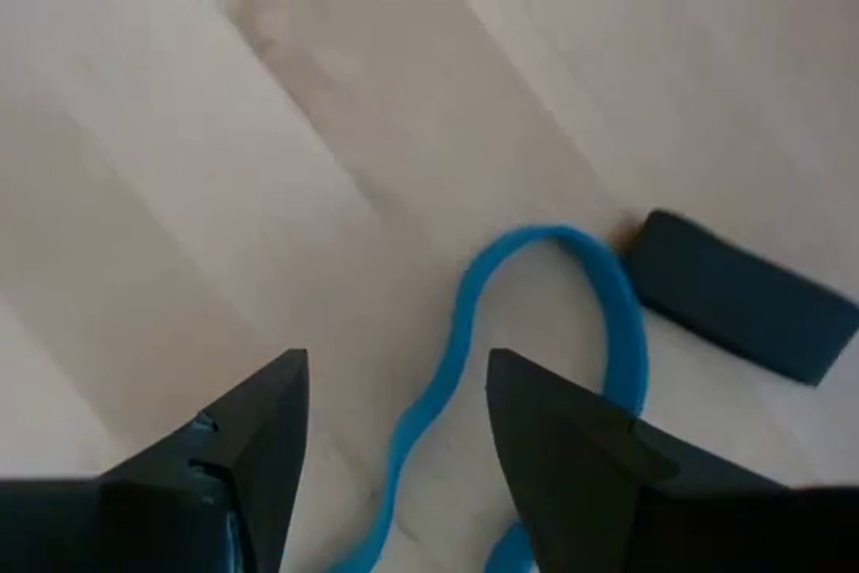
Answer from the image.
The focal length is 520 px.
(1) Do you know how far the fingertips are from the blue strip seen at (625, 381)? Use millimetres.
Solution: 64 mm
